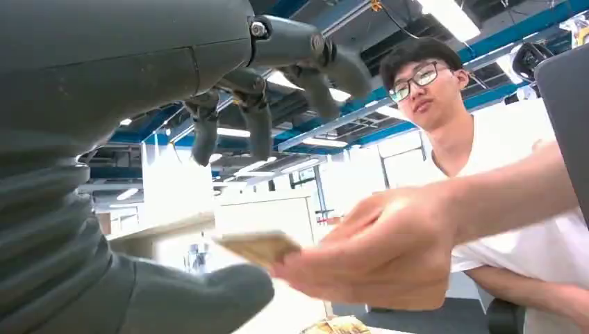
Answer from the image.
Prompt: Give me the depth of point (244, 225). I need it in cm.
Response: 47.6 cm

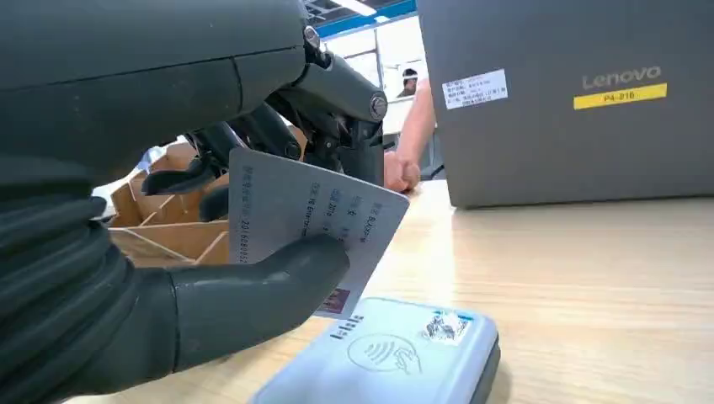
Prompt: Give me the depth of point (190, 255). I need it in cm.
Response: 27.6 cm

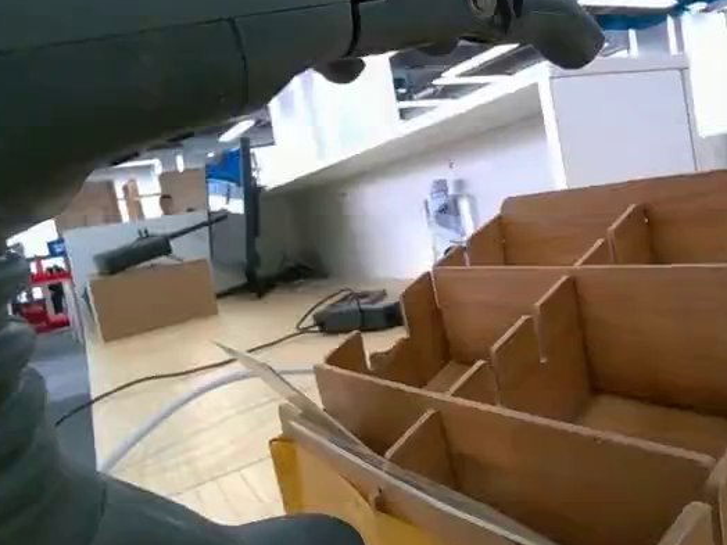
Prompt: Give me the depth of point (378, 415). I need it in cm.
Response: 23.8 cm

